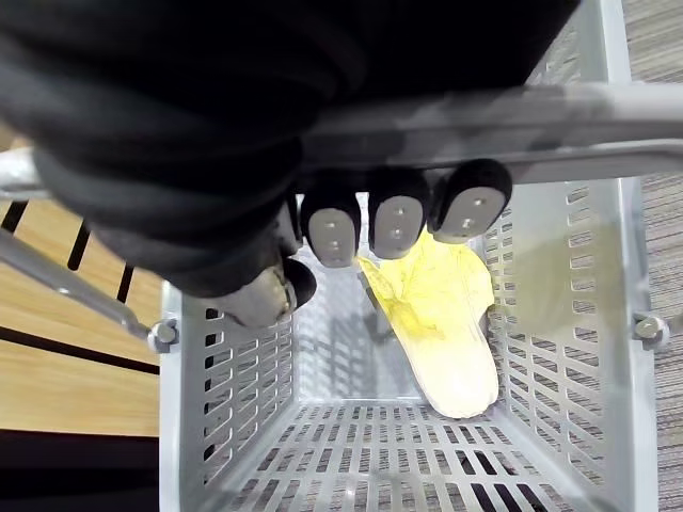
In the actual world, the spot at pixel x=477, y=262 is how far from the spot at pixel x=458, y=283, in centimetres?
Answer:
3 cm
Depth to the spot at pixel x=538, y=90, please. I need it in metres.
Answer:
0.07 m
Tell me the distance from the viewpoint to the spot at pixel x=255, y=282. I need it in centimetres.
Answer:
8 cm
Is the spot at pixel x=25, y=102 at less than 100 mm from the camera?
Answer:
yes
